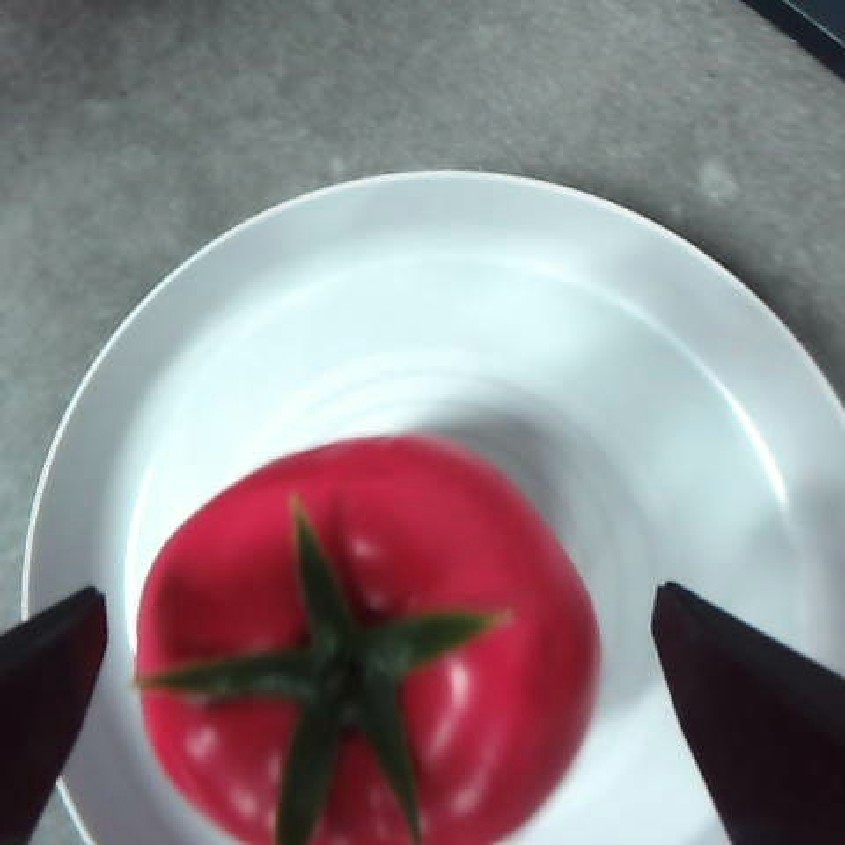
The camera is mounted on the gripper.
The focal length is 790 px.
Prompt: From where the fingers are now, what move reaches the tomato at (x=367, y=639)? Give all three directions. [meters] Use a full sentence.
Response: Measured from the fingertips in the gripper frame, the tomato at (x=367, y=639) lies 0.003 m to the left, 0.006 m down and 0.001 m forward.

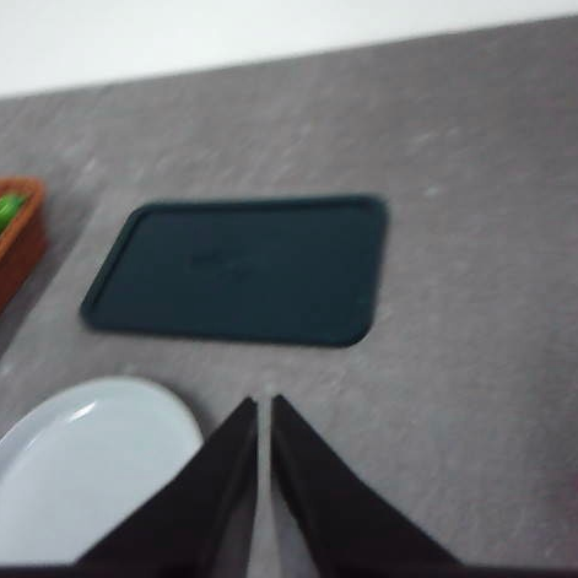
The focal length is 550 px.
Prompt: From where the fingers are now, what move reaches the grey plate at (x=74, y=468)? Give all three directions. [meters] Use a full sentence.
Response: Measured from the fingertips in the gripper frame, the grey plate at (x=74, y=468) lies 0.139 m to the left, 0.206 m down and 0.230 m forward.

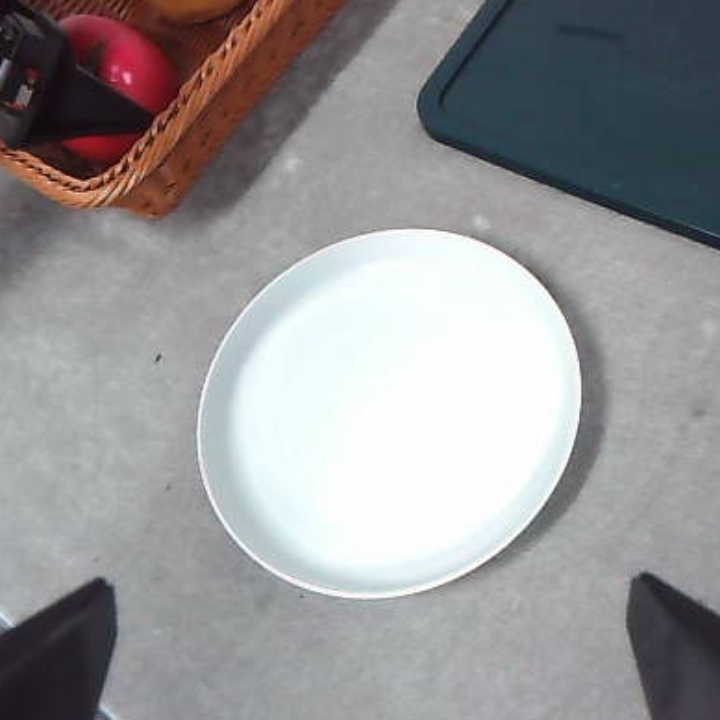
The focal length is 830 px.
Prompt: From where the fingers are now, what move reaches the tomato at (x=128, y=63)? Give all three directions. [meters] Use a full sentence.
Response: Measured from the fingertips in the gripper frame, the tomato at (x=128, y=63) lies 0.133 m to the left, 0.079 m up and 0.389 m forward.

